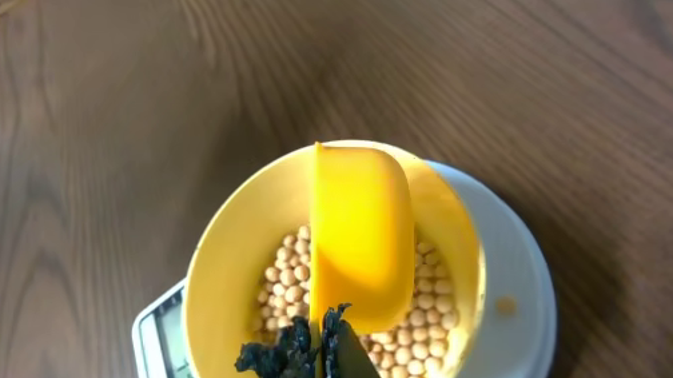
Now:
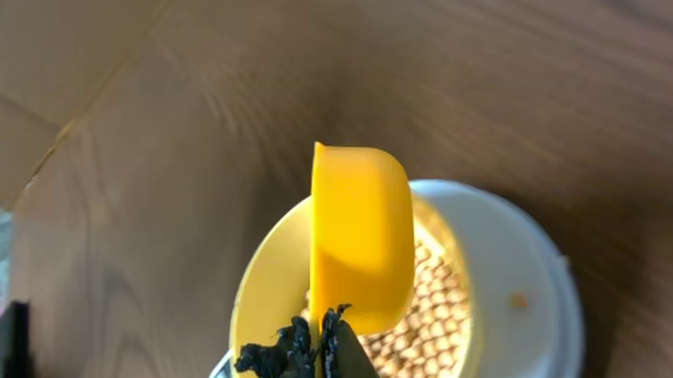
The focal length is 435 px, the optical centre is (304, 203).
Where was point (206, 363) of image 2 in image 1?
[135, 299]
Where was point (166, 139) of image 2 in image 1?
[129, 48]
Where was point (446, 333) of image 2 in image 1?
[426, 324]
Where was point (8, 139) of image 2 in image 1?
out of view
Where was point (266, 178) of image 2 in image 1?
[240, 117]
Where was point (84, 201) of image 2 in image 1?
[16, 93]
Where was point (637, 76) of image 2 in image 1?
[653, 108]
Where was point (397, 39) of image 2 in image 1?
[414, 6]
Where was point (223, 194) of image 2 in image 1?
[187, 123]
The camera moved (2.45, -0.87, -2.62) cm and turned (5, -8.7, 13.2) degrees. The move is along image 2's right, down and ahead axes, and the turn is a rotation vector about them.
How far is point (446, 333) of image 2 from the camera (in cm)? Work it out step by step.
Match in image 1: (426, 324)
Lens distortion: small
Without the rotation = (426, 324) rotated by (-5, 8.7, -13.2) degrees = (537, 332)
Parallax in x = 537 - 446 = 91 px
Pixels from centre = 537 - 304 = 233 px
Depth = (focal length * move right - pixels from centre * move ahead) / parallax = (435 * 2.45 - 233 * (-2.62)) / 91 = (1065.75 - (-610.46)) / 91 = 1676.21 / 91 = 18.4 cm
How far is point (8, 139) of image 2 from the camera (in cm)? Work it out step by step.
Match in image 1: out of view, so can't triangulate
Depth ≈ 82.2 cm
